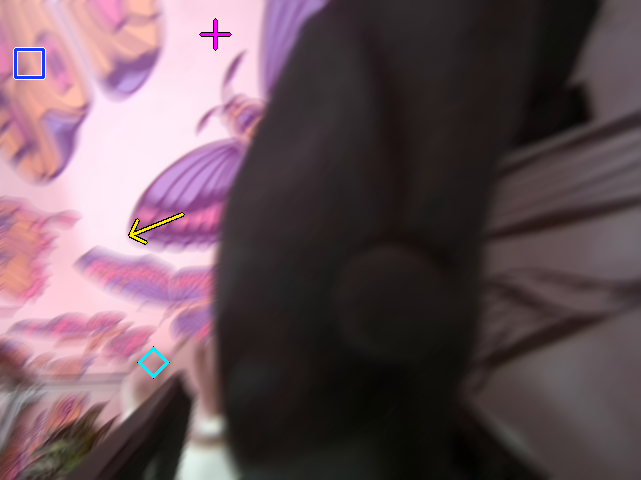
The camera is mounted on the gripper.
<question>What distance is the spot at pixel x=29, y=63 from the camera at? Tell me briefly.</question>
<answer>About 0.15 m from the camera.</answer>
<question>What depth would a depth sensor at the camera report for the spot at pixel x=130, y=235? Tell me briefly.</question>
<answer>Around 0.27 m.</answer>
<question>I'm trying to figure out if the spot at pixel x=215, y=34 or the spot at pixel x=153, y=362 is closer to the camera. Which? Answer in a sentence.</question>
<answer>The spot at pixel x=215, y=34 is closest.</answer>
